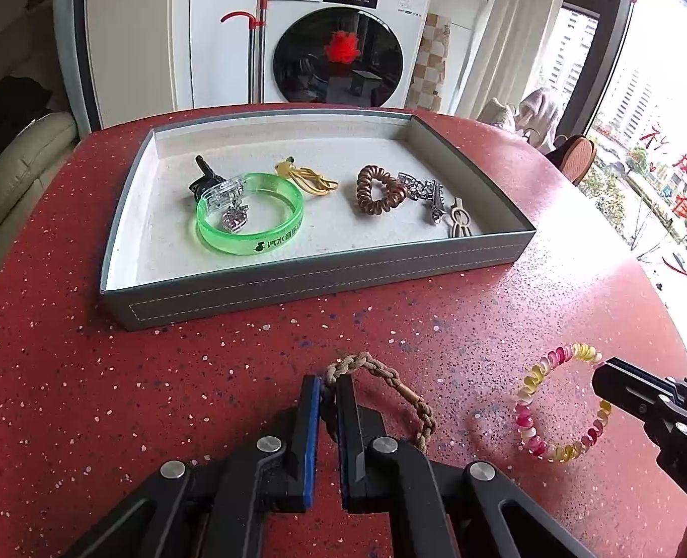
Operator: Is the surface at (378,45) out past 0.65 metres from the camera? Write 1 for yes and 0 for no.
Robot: 1
